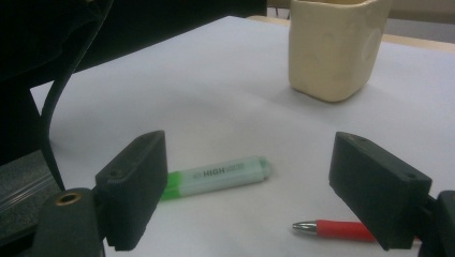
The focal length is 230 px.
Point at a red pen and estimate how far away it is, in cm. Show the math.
Position in the image: (336, 228)
Endpoints: (333, 237), (335, 220)
Span in pixels = √((335 − 333)² + (237 − 220)²) = 17 px
Actual span ≈ 1.1 cm
Depth = focal length × actual span / span in pixels = 230 × 1.1 / 17 = 14.9 cm
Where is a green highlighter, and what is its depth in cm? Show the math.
Position in the image: (217, 177)
Endpoints: (212, 165), (217, 190)
Span in pixels = √((217 − 212)² + (190 − 165)²) = 25 px
Actual span ≈ 2.3 cm
Depth = focal length × actual span / span in pixels = 230 × 2.3 / 25 = 21.2 cm
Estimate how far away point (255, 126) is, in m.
0.270
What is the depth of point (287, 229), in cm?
17.4
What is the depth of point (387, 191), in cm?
7.2
